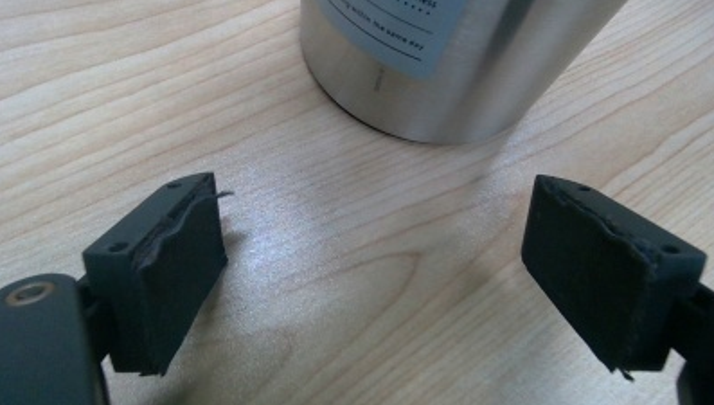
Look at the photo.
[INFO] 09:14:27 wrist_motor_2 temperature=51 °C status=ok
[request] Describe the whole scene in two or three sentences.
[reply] A shiny metal container with a pale blue label stands on a light wood-grain surface, partly cut off by the top of the photo. Two dark gripper fingers with frayed edges reach in from the left and right. The surface between the fingers is empty.
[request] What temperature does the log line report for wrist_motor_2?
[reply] The log line reports a temperature of 51 °C.
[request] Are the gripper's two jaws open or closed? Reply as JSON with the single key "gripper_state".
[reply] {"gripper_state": "open"}
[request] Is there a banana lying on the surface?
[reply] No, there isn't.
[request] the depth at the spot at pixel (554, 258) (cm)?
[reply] 8.7 centimetres
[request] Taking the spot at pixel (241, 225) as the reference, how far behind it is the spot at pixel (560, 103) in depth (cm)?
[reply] 3.4 centimetres
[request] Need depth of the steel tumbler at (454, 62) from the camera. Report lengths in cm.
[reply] 9.2 centimetres
